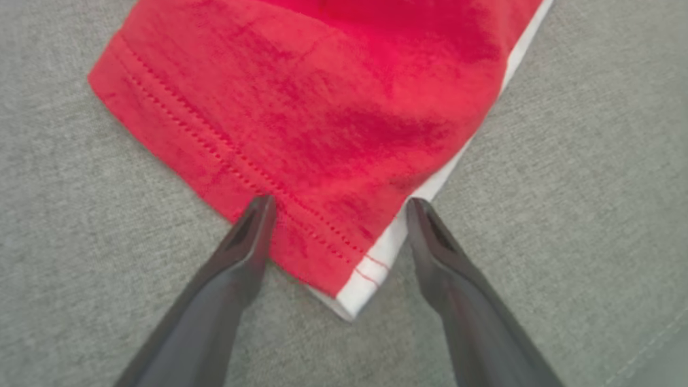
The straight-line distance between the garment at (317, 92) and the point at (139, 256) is 6.9 centimeters.
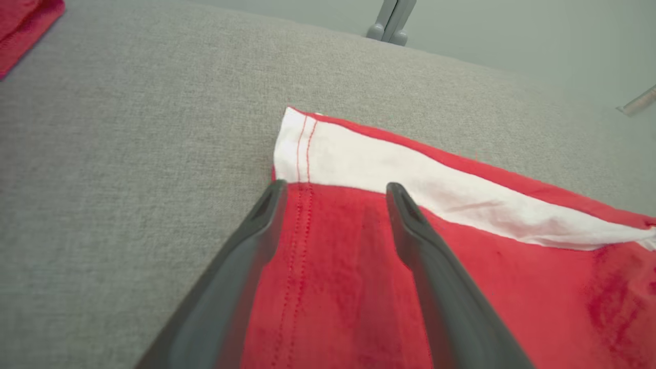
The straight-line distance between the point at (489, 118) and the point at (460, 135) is 6.1 centimeters.
